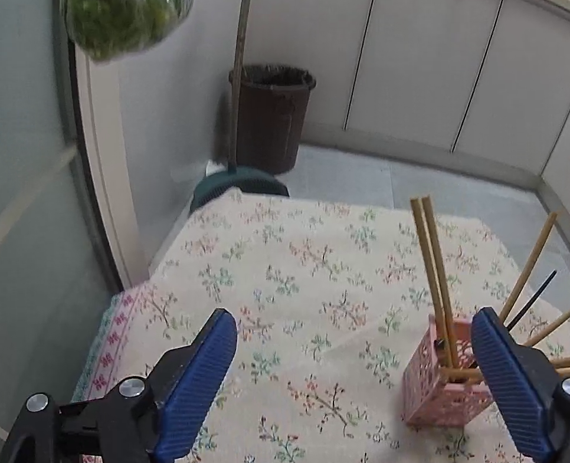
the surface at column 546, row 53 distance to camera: 87.9cm
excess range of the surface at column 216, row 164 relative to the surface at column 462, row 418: 82.9cm
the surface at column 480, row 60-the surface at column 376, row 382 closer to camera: The surface at column 376, row 382
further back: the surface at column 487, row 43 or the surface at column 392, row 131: The surface at column 392, row 131
